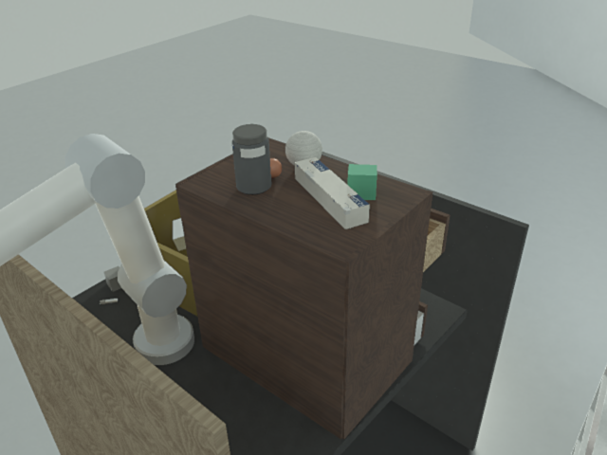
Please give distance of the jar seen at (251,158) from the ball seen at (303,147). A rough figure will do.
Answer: 5 in
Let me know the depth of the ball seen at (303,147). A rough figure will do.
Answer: 42 in
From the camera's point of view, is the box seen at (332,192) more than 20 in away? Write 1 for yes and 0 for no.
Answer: 1
